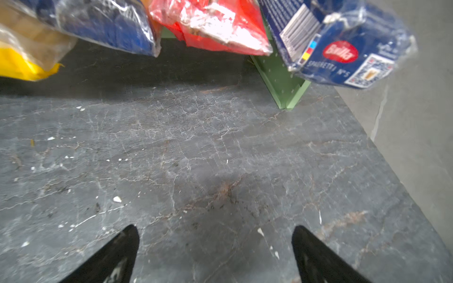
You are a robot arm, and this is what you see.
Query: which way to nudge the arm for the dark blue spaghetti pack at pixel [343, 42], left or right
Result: That's right.
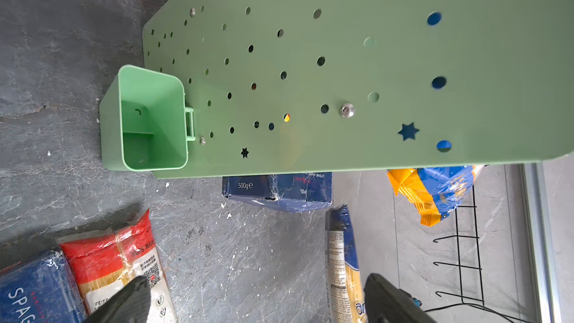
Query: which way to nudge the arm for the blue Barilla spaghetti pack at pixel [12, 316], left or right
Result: That's left.
